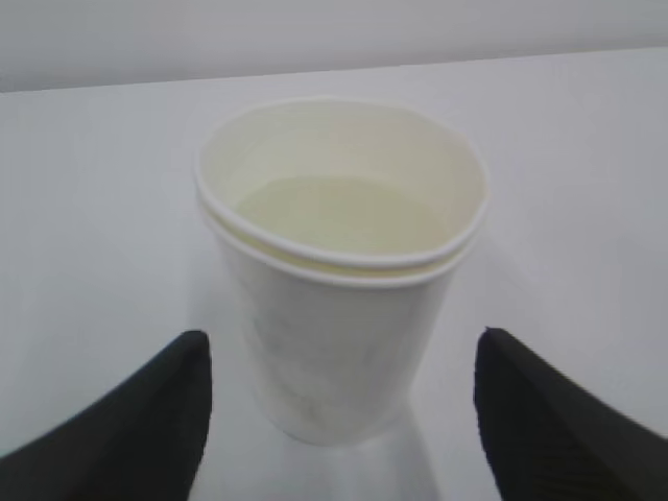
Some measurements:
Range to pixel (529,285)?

Its depth is about 21.4cm.

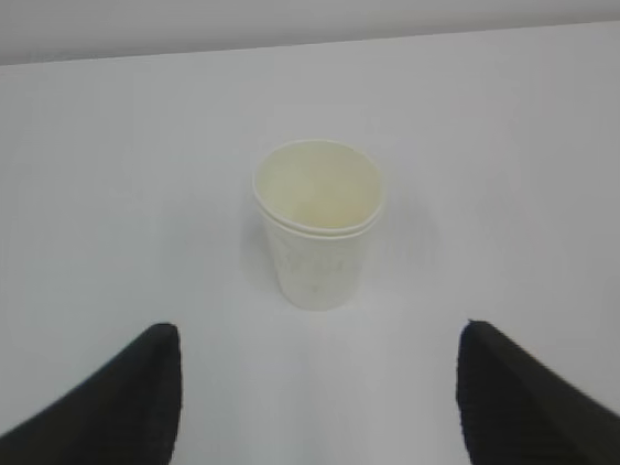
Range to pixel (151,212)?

Its depth is about 39.6cm.

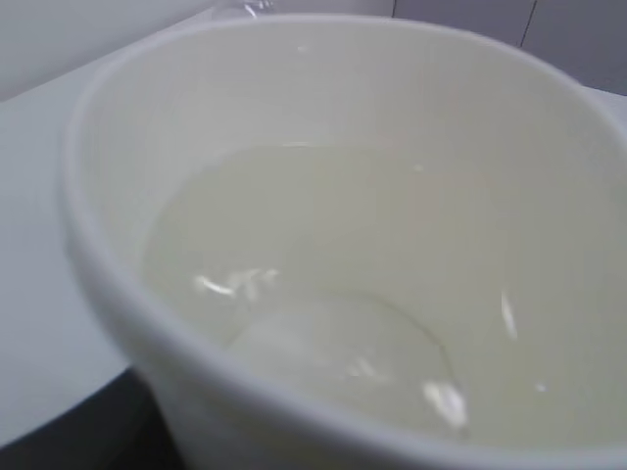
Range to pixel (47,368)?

Its depth is about 25.4cm.

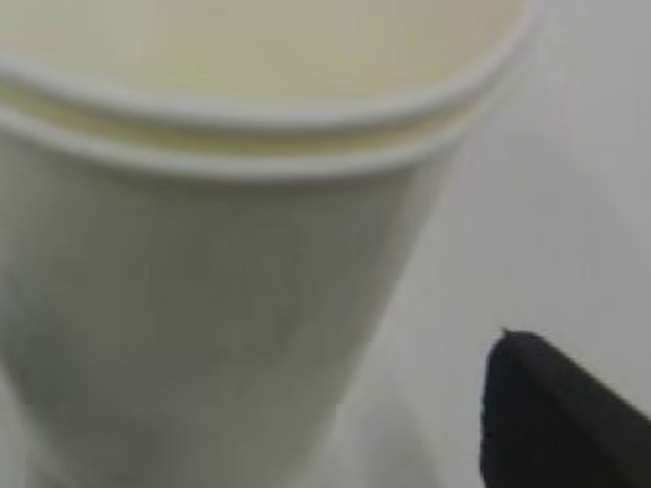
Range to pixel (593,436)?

Its depth is about 9.5cm.

